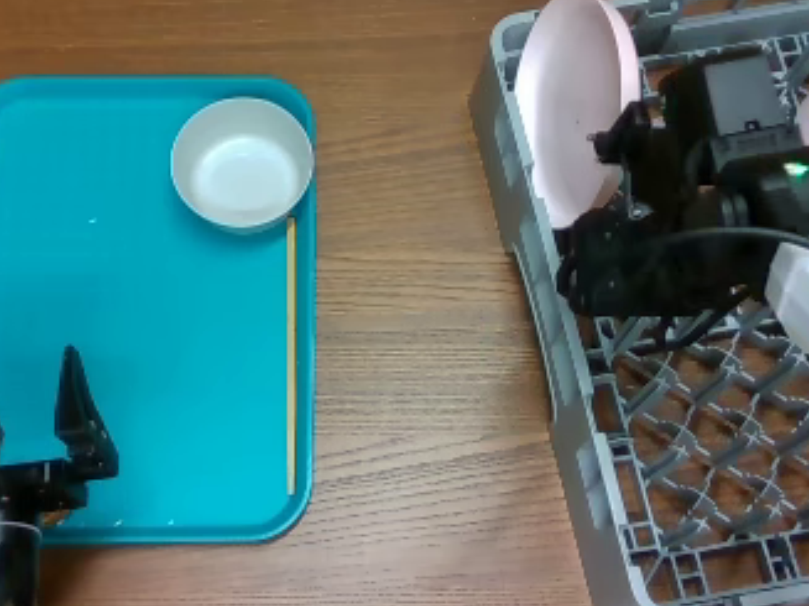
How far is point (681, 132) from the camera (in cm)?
64.4
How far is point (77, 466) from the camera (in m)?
0.724
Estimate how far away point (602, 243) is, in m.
0.719
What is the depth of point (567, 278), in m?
0.794
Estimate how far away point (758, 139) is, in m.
0.615
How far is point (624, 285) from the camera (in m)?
0.717
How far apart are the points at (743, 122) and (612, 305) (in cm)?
14.7
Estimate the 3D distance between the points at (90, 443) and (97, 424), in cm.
3.7
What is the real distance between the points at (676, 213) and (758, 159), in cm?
10.7
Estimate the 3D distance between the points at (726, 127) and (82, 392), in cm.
42.9
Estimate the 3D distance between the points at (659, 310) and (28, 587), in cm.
42.8
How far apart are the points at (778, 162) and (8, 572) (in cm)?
48.7
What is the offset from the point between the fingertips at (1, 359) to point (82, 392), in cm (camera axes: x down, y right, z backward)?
2.0, 5.8, 1.3
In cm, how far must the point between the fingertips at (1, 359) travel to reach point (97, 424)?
8.1
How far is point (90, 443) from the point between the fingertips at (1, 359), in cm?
10.1
